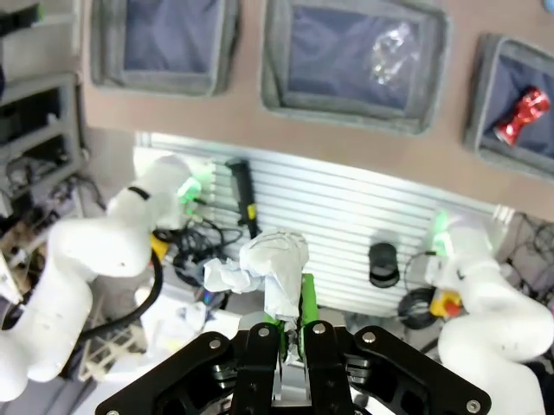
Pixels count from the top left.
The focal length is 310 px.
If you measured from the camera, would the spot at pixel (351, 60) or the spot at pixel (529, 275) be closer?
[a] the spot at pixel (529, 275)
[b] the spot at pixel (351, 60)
[b]
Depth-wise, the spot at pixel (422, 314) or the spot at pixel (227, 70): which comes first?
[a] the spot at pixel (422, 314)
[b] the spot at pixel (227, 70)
[b]
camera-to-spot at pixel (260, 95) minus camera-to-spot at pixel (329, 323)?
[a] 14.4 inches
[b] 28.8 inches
[a]
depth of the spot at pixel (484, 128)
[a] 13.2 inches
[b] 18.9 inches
[b]
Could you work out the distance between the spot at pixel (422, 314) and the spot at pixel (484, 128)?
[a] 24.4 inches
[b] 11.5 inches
[a]
